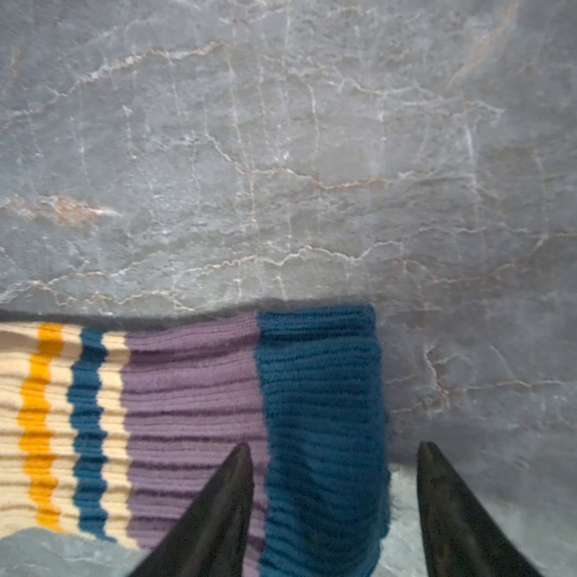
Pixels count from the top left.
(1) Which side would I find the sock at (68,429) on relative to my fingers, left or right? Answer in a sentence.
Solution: The sock at (68,429) lies to the gripper's left.
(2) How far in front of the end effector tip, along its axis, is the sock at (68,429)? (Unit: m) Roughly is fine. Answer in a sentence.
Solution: The forward distance from the fingertips along the gripper's axis to the sock at (68,429) is 0.03 m.
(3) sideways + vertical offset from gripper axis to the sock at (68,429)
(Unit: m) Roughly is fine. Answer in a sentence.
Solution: To center the sock at (68,429) on the tool axis, the gripper moves 0.11 m left and 0.02 m down.
